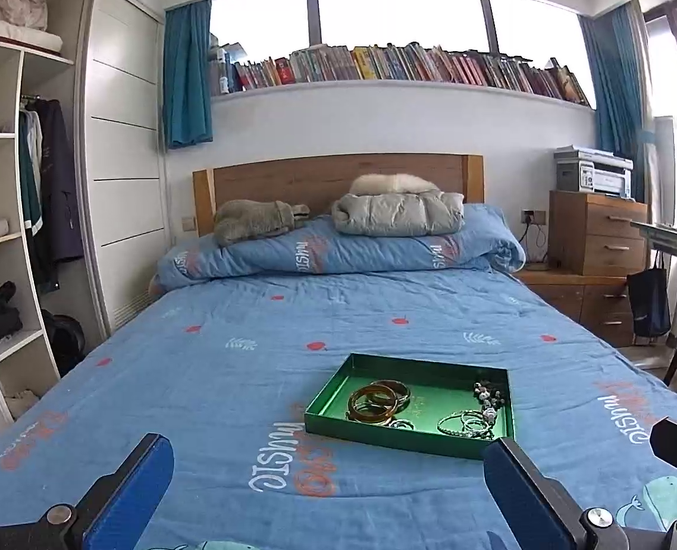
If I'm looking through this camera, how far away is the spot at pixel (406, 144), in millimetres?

1864 millimetres

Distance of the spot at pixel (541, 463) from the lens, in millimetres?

388 millimetres

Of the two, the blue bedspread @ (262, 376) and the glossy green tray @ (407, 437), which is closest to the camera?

the glossy green tray

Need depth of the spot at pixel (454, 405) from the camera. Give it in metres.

0.547 metres

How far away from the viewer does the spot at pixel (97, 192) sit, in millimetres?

1322 millimetres

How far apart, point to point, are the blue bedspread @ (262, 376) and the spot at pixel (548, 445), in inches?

20.5 inches

